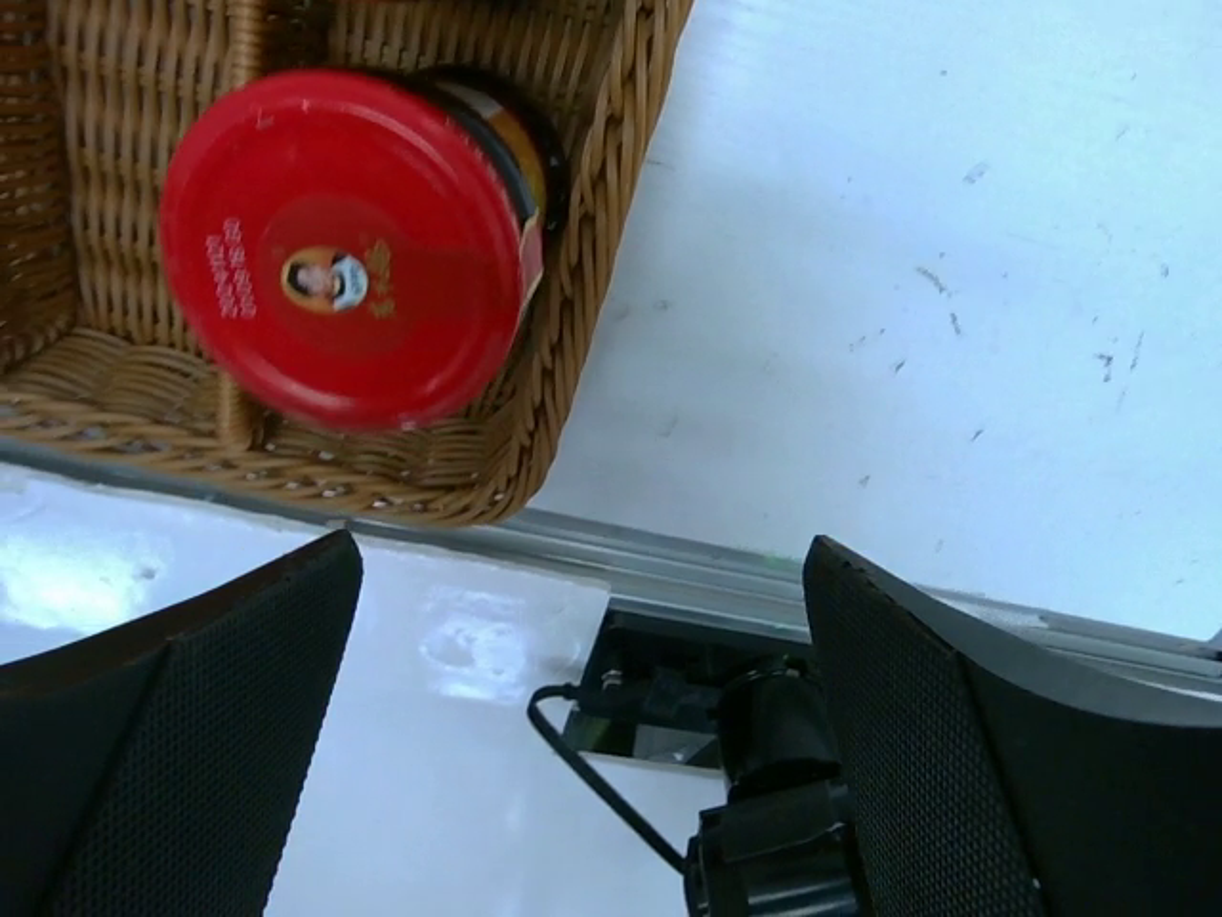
| the red cap at (x=346, y=249) physical width (millimeters) | 63 |
| nearest to cam (the wicker tray at (x=107, y=381)|the red cap at (x=346, y=249)) | red cap |
